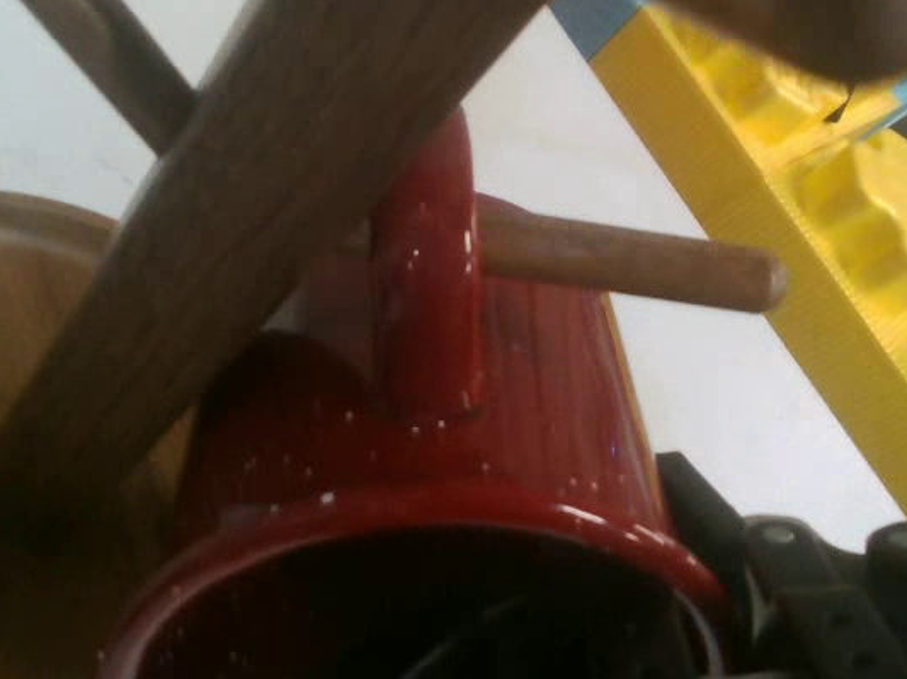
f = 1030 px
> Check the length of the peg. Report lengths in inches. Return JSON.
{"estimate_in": 1.6}
